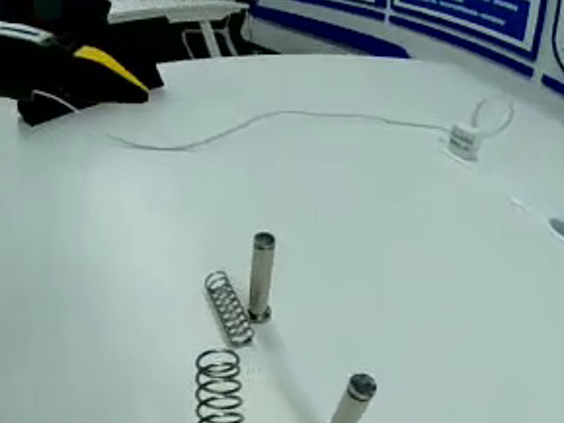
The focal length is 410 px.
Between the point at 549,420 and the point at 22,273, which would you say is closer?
the point at 549,420

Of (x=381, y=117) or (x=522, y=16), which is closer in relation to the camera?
(x=381, y=117)

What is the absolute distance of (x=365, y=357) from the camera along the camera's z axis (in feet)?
0.75

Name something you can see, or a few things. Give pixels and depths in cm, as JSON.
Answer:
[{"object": "spring", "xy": [219, 422], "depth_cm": 17.8}]

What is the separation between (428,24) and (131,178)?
8.671 feet

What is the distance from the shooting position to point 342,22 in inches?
125.04

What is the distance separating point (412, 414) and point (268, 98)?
497 mm

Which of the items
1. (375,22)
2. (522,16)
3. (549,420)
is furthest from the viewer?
(375,22)

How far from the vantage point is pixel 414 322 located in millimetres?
257

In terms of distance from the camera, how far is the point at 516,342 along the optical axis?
9.84 inches

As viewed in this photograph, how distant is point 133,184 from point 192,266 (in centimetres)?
13.2

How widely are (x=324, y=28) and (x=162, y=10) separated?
1.90m

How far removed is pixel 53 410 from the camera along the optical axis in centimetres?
17.1

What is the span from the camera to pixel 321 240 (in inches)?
12.53

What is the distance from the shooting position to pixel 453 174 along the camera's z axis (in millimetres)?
457

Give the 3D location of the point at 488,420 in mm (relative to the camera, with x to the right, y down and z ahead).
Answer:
(126, 114, 196)

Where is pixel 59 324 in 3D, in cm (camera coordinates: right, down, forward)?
(-13.6, 6.7, 22.0)

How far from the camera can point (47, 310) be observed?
227 millimetres
